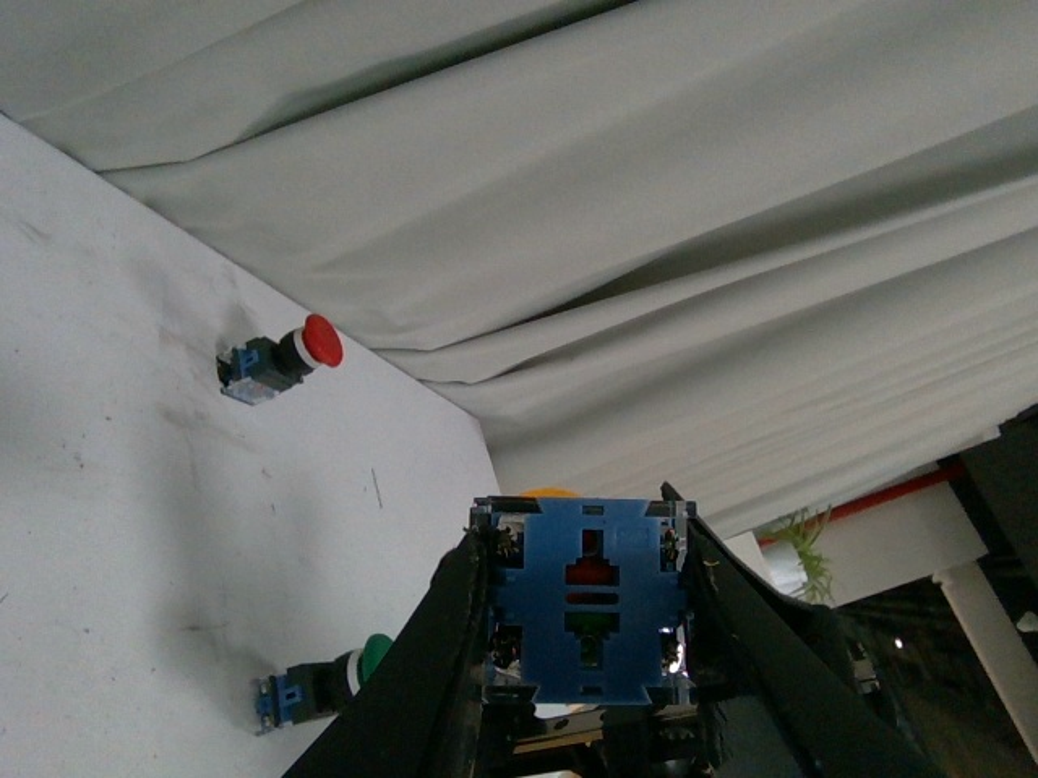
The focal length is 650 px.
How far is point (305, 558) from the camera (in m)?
0.442
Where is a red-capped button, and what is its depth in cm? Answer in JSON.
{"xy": [321, 341], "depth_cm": 42.2}
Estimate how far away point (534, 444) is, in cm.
100.0
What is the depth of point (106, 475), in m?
0.313
